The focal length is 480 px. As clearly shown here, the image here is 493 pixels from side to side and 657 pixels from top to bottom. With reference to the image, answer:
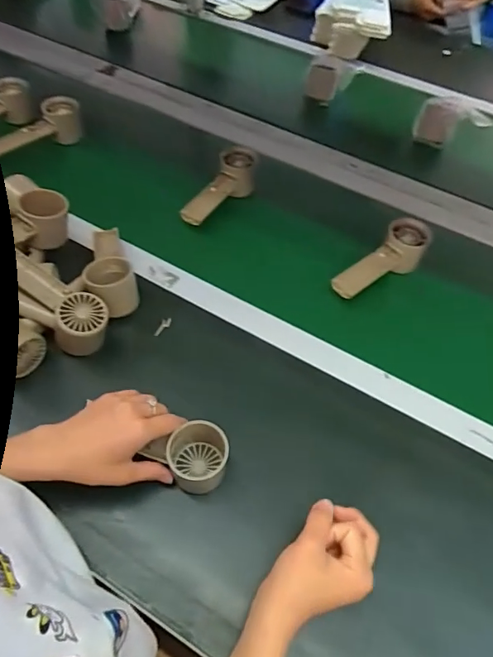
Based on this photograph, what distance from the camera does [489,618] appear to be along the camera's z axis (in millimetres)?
430

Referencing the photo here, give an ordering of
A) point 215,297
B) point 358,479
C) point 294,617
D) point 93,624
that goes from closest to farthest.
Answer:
1. point 93,624
2. point 294,617
3. point 358,479
4. point 215,297

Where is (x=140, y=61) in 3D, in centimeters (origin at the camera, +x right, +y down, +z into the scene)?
(-25.8, -64.7, 115.3)

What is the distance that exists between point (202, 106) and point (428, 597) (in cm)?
84.2

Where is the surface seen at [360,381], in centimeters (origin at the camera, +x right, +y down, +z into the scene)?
(13.4, 6.2, 55.8)

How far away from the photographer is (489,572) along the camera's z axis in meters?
0.451

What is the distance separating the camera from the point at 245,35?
109.7 centimetres

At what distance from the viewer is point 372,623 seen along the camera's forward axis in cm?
42.2

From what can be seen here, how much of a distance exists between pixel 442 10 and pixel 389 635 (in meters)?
1.369

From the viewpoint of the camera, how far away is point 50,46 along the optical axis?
1.009 metres

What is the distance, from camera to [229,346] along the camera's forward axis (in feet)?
1.913

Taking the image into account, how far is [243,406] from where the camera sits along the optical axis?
55.6 cm

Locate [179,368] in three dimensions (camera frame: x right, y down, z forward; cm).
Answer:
(-8.1, 4.8, 57.1)

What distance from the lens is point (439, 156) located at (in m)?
0.873

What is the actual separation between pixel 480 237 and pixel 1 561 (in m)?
0.733

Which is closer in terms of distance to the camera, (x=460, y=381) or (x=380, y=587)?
(x=380, y=587)

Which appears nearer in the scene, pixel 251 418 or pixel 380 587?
pixel 380 587

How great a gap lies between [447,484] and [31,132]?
77.0 centimetres

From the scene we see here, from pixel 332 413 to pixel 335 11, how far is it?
0.923m

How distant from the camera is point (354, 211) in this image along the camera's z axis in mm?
731

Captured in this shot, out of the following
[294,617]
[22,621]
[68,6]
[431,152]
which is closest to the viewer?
[22,621]

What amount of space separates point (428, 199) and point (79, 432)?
64.6 cm

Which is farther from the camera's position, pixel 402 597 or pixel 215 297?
pixel 215 297
